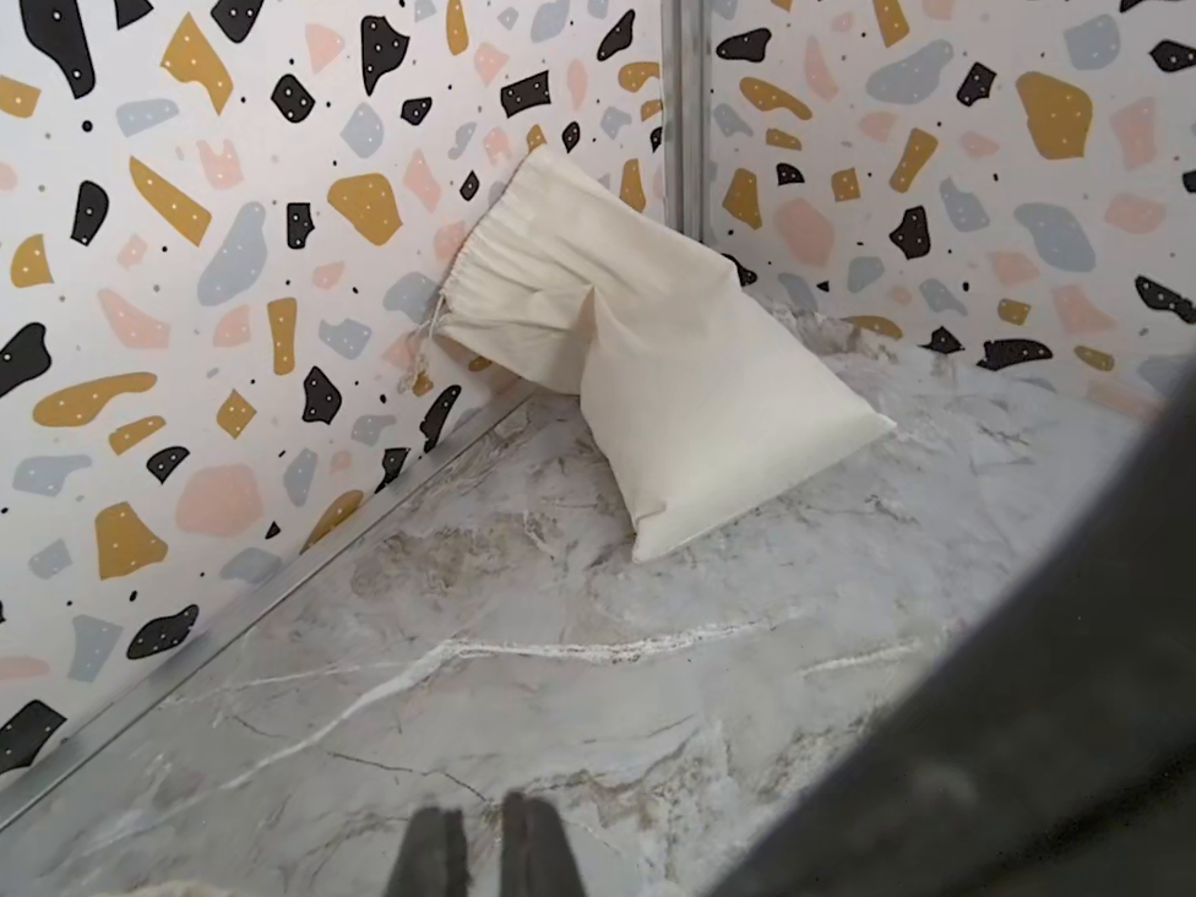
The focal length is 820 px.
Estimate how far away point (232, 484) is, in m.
0.531
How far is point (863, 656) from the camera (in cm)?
45.0
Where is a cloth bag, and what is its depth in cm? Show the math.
Pixel: (587, 297)
Opposite edges: (486, 216), (770, 498)
Size in the image = sqrt((770 - 486)**2 + (498 - 216)**2) = 400 px
Physical size ~ 27.0 cm
Distance = focal length * physical size / size in the image = 820 * 27.0 / 400 = 55.4 cm
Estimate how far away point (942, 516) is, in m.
0.511
